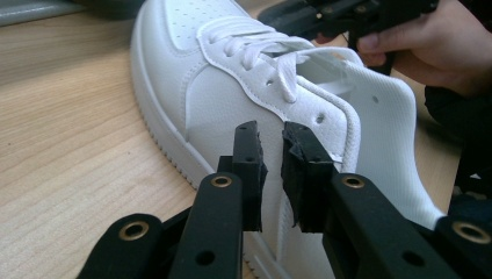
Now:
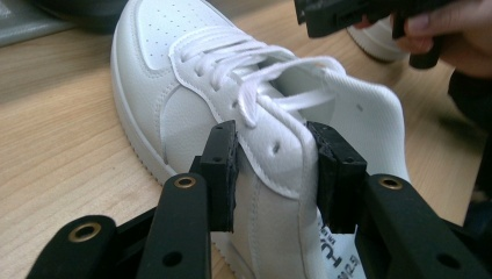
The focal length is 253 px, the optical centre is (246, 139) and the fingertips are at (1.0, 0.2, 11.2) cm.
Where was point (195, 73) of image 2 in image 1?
[224, 54]
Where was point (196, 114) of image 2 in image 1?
[225, 92]
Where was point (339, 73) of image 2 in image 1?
[358, 65]
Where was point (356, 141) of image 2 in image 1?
[370, 133]
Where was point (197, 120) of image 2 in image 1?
[225, 97]
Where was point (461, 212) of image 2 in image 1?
[446, 202]
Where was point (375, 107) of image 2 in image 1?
[391, 98]
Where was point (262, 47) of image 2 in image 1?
[285, 37]
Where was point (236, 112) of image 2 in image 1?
[272, 89]
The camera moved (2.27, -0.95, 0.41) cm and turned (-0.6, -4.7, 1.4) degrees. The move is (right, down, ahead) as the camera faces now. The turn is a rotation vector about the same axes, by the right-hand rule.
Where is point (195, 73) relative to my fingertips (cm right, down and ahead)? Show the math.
In image 1: (224, 54)
Lens distortion: small
Without the rotation = (224, 54) rotated by (0.6, 4.7, -1.4) degrees = (243, 52)
Shift in x = 243 − 195 = 48 px
Pixels from centre = 243 − 246 = -3 px
Depth = (focal length × move right − pixels from centre × move ahead) ÷ shift = (253 × 2.27 − (-3) × 0.41) ÷ 48 = (574.31 − (-1.23)) ÷ 48 = 575.54 ÷ 48 = 12.0 cm
Right of the camera = (x − centre x) × depth ÷ focal length = (195 − 246) × 12.0 ÷ 253 = -2.4 cm
Down from the camera = (y − centre y) × depth ÷ focal length = (73 − 139) × 12.0 ÷ 253 = -3.1 cm
Offset = (right, down, depth) − fingertips = (-2.4, -3.1, 12.0) − (1.0, 0.2, 11.2) = (-3.4, -3.3, 0.8) cm
Between the fingers? no
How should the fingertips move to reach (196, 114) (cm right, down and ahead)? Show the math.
In image 1: (225, 92)
Lens distortion: small
Without the rotation = (225, 92) rotated by (0.6, 4.7, -1.4) degrees = (245, 90)
Shift in x = 245 − 196 = 49 px
Pixels from centre = 245 − 246 = -1 px
Depth = (focal length × move right − pixels from centre × move ahead) ÷ shift = (253 × 2.27 − (-1) × 0.41) ÷ 49 = (574.31 − (-0.41)) ÷ 49 = 574.72 ÷ 49 = 11.7 cm
Right of the camera = (x − centre x) × depth ÷ focal length = (196 − 246) × 11.7 ÷ 253 = -2.3 cm
Down from the camera = (y − centre y) × depth ÷ focal length = (114 − 139) × 11.7 ÷ 253 = -1.2 cm
Offset = (right, down, depth) − fingertips = (-2.3, -1.2, 11.7) − (1.0, 0.2, 11.2) = (-3.3, -1.4, 0.5) cm
Between the fingers? maybe
